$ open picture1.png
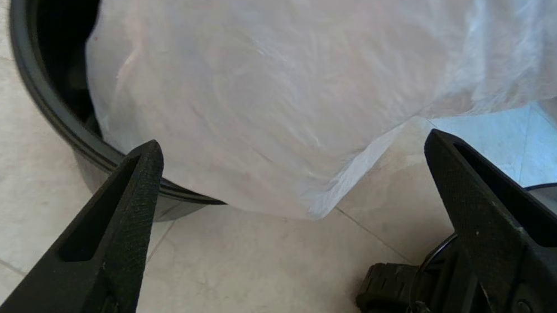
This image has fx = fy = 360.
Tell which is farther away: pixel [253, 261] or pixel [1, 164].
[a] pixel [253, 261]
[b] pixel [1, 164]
a
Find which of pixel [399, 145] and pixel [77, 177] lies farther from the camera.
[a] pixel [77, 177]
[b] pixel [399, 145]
b
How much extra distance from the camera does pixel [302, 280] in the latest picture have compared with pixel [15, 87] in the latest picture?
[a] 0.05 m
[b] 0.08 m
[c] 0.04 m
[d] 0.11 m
d
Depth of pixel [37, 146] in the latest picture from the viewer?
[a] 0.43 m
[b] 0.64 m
a
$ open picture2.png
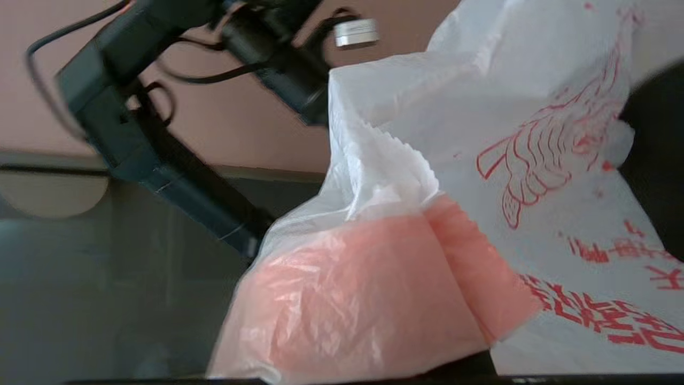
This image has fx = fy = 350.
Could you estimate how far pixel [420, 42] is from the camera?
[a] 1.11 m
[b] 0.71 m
b
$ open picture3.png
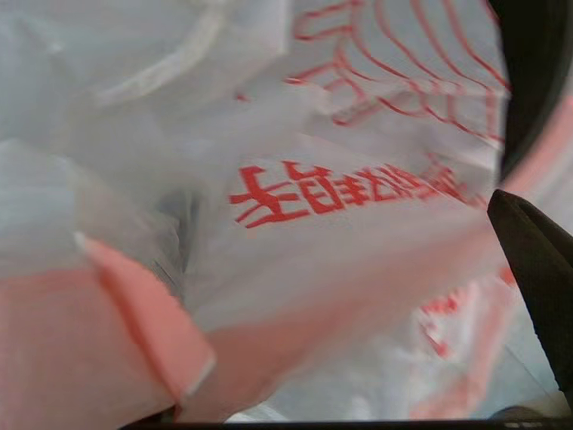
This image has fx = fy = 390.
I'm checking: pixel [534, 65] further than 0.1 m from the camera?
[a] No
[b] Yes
b
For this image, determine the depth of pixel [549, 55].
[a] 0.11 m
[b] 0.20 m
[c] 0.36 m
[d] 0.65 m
b
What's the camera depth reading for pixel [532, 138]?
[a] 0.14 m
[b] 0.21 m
b
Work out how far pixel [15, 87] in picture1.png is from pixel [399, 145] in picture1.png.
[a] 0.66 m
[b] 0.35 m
a
